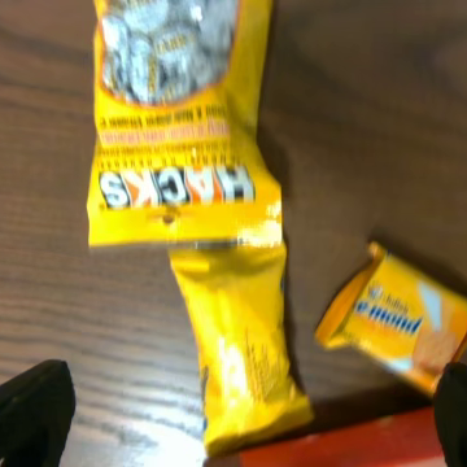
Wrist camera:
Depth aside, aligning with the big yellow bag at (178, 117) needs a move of 0.038 m left and 0.030 m up.
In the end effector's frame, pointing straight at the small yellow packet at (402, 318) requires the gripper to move down.
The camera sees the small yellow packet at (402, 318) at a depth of 0.225 m.
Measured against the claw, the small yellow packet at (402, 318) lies right.
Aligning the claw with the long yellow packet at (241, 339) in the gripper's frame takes 0.004 m left and 0.073 m down.
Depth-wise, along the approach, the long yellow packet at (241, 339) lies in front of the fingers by 0.101 m.
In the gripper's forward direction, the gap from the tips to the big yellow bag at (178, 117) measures 0.153 m.
